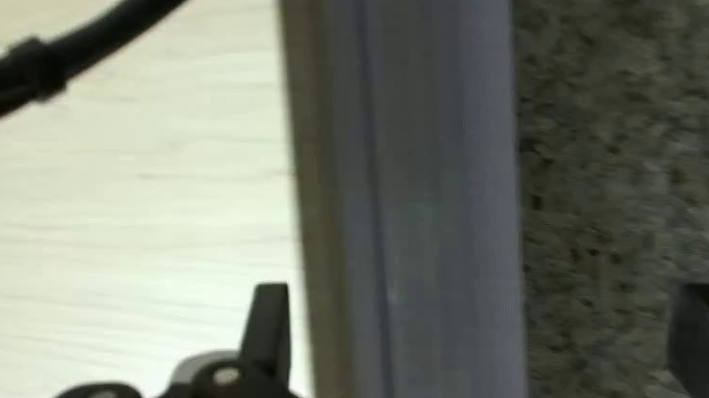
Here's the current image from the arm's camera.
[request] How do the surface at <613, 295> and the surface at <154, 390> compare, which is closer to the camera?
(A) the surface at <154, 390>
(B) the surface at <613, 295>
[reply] A
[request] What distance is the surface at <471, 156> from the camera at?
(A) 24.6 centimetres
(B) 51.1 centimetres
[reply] B
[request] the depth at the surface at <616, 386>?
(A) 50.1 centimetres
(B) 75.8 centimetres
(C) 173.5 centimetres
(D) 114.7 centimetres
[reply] A
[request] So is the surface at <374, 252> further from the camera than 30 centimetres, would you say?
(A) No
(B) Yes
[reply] B
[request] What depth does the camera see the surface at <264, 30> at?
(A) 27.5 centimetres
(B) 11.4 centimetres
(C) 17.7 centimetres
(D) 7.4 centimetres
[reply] A
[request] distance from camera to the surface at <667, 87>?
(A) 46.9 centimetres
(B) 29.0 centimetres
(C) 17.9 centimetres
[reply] A
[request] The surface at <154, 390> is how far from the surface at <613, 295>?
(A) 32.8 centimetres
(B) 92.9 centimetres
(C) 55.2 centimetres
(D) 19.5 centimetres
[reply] A
